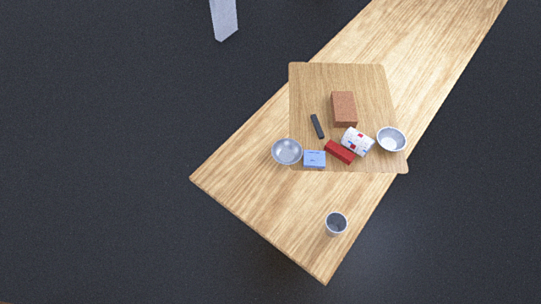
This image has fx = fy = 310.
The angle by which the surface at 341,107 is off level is 0 deg.
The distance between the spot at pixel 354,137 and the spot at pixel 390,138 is 18.4 cm.
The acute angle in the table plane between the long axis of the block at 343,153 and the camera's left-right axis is 39 deg.
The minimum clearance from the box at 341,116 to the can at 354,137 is 3.2 cm.
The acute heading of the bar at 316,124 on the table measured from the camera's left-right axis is 76 deg.
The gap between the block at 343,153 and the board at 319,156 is 1.2 cm.
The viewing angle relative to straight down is 32 deg.
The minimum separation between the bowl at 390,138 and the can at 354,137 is 1.8 cm.
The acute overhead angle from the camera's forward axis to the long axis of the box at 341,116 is 1 deg.
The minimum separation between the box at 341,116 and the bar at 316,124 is 5.5 cm.
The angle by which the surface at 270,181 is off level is 0 deg.
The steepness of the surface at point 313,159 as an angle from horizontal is 7 deg.
